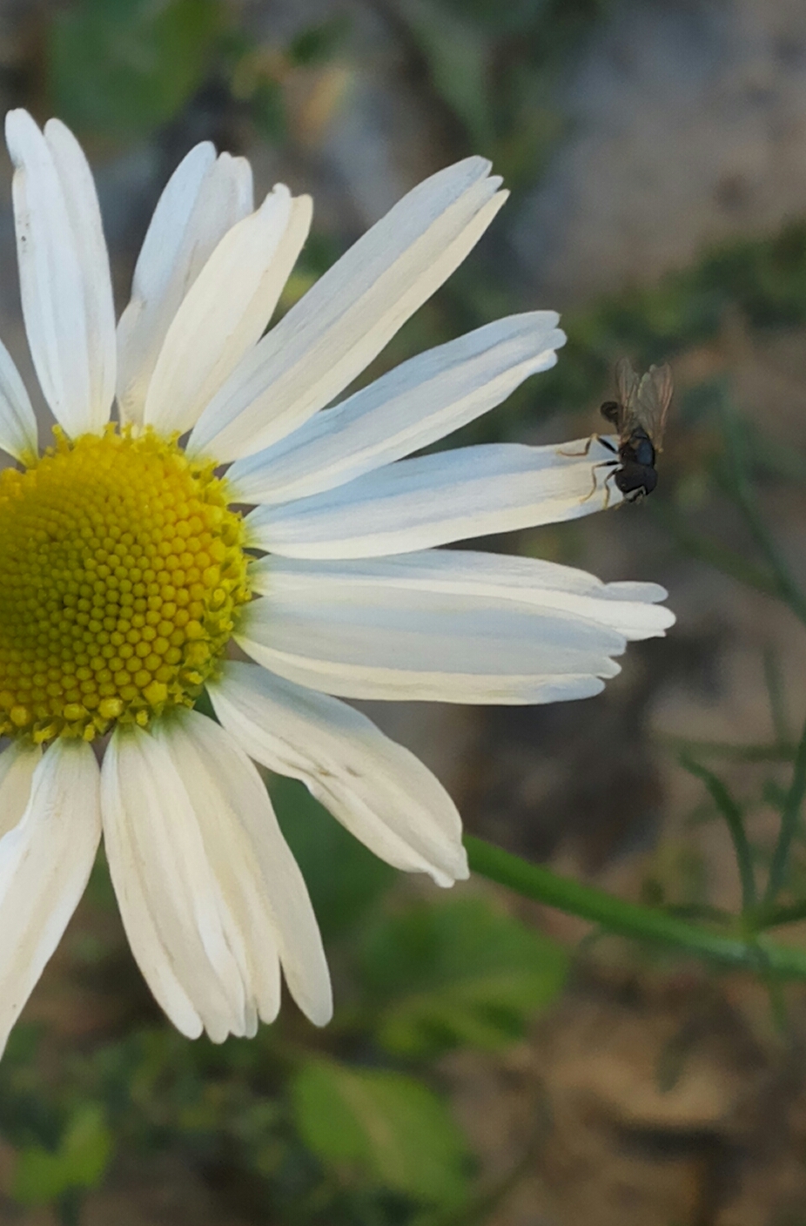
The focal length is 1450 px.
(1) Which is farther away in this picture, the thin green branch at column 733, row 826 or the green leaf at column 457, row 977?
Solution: The green leaf, it's more distant.
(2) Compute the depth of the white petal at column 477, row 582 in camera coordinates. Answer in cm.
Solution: Approximately 5.4 centimetres.
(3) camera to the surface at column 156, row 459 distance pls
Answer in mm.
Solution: About 59 millimetres.
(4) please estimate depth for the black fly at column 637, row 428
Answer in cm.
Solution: About 6.2 centimetres from the camera.
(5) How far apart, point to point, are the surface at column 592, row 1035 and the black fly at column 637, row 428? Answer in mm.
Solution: Approximately 59 millimetres.
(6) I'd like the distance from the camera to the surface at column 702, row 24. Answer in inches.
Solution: Roughly 4.6 inches.
